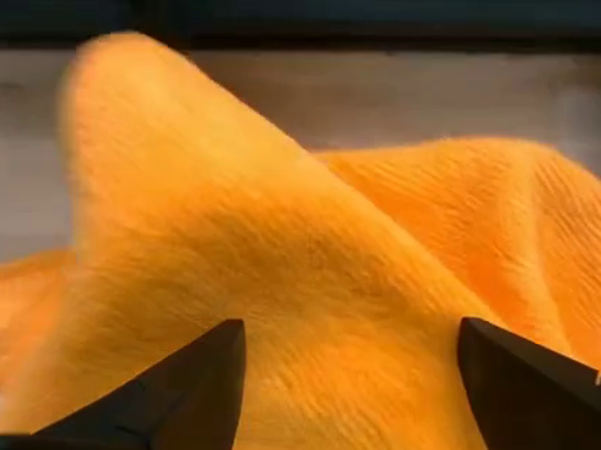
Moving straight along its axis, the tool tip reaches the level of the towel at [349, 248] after 0.7 cm.
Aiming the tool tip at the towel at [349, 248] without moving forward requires 0.2 cm left and 2.0 cm up.
